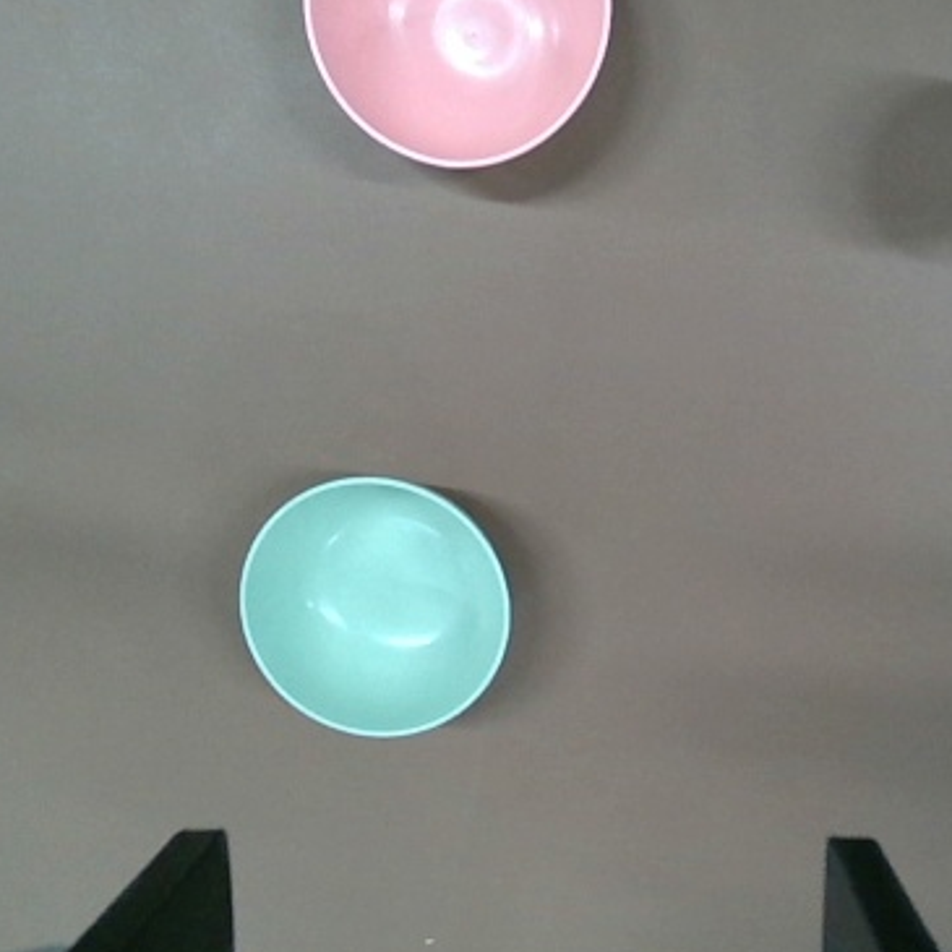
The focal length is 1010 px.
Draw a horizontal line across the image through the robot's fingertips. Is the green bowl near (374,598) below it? No
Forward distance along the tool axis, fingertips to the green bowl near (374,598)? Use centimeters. 38.5 centimeters
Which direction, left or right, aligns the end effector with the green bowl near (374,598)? Left
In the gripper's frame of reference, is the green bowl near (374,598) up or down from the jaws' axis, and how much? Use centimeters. Down by 4.3 centimeters
